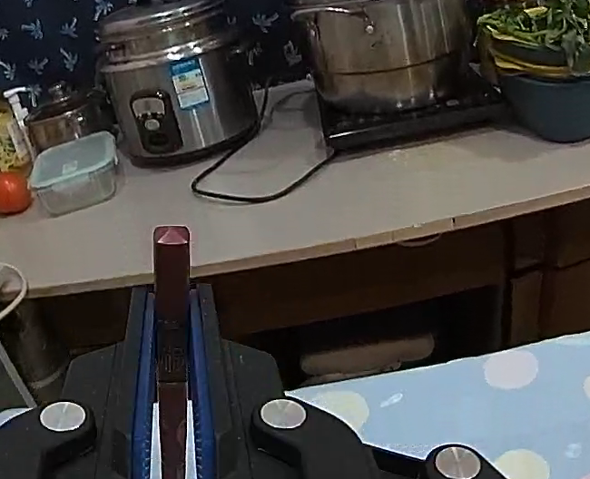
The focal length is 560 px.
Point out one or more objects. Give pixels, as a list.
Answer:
- dark red chopstick [171,429]

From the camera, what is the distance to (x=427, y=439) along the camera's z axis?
413 millimetres

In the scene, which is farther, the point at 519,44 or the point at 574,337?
the point at 519,44

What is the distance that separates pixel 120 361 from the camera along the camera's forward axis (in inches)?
3.70

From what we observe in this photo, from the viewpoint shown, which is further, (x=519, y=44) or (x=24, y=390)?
(x=24, y=390)

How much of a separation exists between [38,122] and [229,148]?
0.41m

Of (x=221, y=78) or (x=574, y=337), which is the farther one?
(x=221, y=78)

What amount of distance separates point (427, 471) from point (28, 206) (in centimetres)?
95.9

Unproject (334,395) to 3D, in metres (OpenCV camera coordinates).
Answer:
(0.038, 0.135, 0.475)

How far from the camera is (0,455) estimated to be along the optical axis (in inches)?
2.58

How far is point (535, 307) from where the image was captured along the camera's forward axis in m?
0.87

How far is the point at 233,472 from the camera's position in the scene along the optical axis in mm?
75

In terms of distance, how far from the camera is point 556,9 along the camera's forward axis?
617mm

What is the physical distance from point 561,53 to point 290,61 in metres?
0.66

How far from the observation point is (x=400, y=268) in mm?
781

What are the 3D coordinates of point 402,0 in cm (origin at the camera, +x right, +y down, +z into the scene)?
(15.7, -31.4, 70.6)

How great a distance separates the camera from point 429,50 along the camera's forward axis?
75.8 cm

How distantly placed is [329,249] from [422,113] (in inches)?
11.32
